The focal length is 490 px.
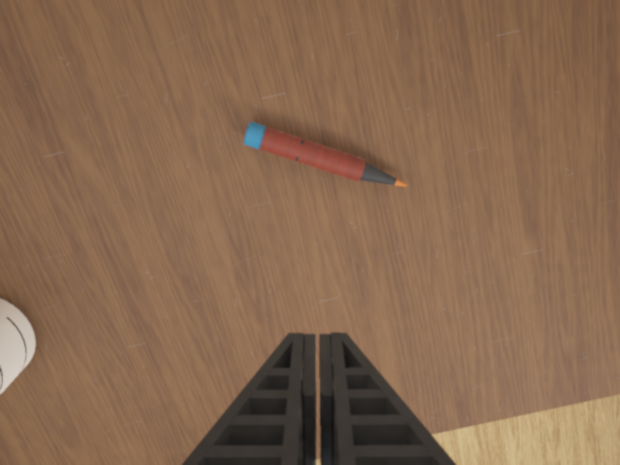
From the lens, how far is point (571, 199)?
1.176ft

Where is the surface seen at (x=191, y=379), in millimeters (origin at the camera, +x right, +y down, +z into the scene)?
(-98, 121, 404)

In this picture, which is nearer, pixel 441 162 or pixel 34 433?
pixel 441 162

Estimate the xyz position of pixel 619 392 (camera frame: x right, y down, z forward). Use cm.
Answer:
(26.2, 13.6, 41.6)

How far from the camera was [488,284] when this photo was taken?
380 millimetres

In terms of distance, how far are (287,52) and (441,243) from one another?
17.6cm

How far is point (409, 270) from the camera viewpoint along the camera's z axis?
14.77 inches

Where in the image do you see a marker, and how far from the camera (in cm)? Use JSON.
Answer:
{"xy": [315, 155], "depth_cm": 32.9}

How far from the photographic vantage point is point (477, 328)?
393 millimetres

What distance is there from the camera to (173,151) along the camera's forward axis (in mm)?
342

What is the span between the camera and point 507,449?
5.330 ft

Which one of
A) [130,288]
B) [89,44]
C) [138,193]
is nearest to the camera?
[89,44]

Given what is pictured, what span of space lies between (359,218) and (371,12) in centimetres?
13.9

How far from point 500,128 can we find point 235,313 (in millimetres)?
238

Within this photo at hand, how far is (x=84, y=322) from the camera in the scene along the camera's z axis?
38.5 cm

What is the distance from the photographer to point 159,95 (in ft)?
1.08

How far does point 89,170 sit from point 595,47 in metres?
0.35

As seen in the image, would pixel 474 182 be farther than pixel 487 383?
No
